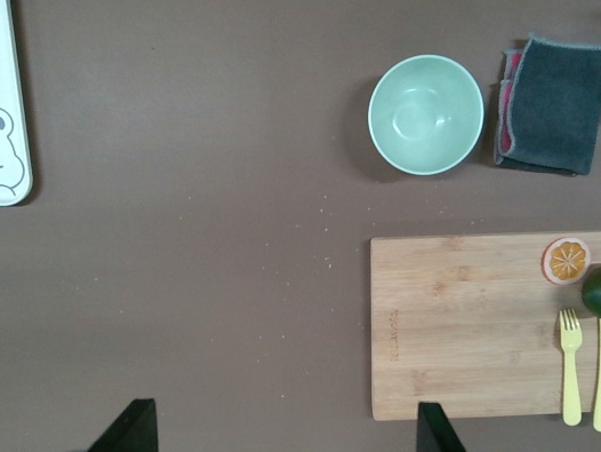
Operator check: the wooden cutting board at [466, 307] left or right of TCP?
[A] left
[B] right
B
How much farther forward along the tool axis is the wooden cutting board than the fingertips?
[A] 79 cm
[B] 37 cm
B
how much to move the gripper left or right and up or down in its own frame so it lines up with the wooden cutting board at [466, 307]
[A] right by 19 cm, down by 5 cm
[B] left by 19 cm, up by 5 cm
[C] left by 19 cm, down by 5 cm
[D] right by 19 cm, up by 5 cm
A
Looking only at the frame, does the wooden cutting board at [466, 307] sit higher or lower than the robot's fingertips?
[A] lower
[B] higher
B
